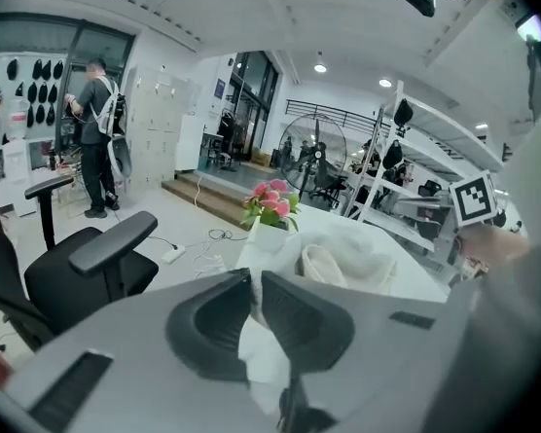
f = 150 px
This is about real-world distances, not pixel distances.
how far between the spot at pixel [294, 176] and the spot at pixel [126, 283] Answer: 1.46 metres
How distant is the spot at pixel [309, 116] from the spot at pixel [172, 193]? Answer: 2.21 metres
what is distance of the spot at pixel [145, 171] to the camera Answer: 1.72 metres
Estimate depth: the spot at pixel [172, 193]. Answer: 2.03 metres
Farther one, the spot at pixel [230, 119] or the spot at pixel [180, 75]? Answer: The spot at pixel [230, 119]
how far between the spot at pixel [145, 171] and the spot at pixel [230, 119] Answer: 2.56 metres
